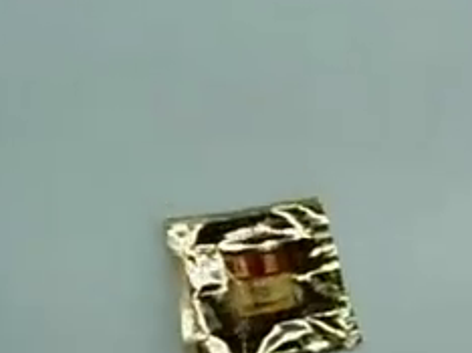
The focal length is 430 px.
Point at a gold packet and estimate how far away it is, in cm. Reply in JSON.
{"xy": [263, 295], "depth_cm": 15.6}
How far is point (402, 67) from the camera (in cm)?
22.6
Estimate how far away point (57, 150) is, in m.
0.174
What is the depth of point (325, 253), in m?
0.168
